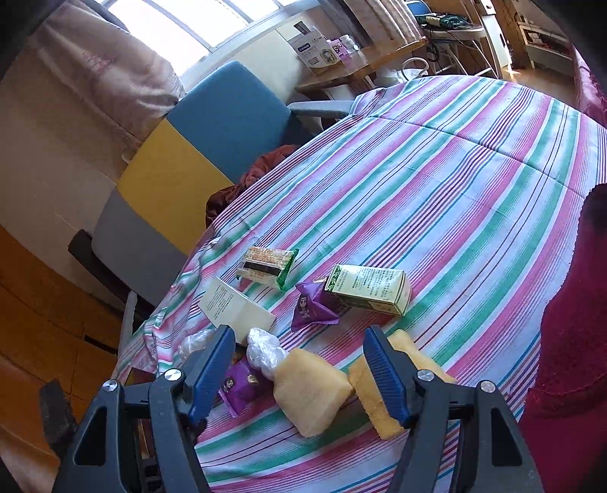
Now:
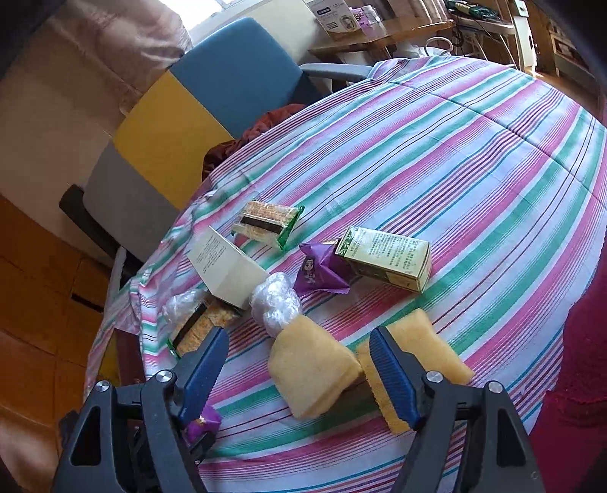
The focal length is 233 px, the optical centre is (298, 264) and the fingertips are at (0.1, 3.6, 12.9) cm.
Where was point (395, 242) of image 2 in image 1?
[374, 274]
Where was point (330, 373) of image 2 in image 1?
[327, 393]
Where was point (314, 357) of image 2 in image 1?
[313, 381]
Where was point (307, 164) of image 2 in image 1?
[299, 208]
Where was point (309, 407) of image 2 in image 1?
[312, 424]
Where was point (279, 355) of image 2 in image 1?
[282, 383]
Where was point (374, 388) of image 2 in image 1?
[364, 401]
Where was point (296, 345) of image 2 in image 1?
[297, 372]
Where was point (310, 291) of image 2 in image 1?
[306, 324]
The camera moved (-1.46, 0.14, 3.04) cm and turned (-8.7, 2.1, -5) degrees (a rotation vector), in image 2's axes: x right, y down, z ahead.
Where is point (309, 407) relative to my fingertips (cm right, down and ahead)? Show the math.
In image 1: (312, 424)
Lens distortion: too large to triangulate
Depth: about 12.6 cm
Right of the camera: about 0.7 cm
Down from the camera: about 9.0 cm
Offset = (right, down, depth) - fingertips = (0.7, 9.0, 12.6) - (0.1, 3.6, 12.9) = (0.6, 5.4, -0.3) cm
Between the fingers? no
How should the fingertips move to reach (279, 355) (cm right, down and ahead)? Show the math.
In image 1: (282, 383)
Lens distortion: too large to triangulate
Depth: about 16.1 cm
Right of the camera: about -1.4 cm
Down from the camera: about 6.7 cm
Offset = (right, down, depth) - fingertips = (-1.4, 6.7, 16.1) - (0.1, 3.6, 12.9) = (-1.5, 3.1, 3.2) cm
Between the fingers? no
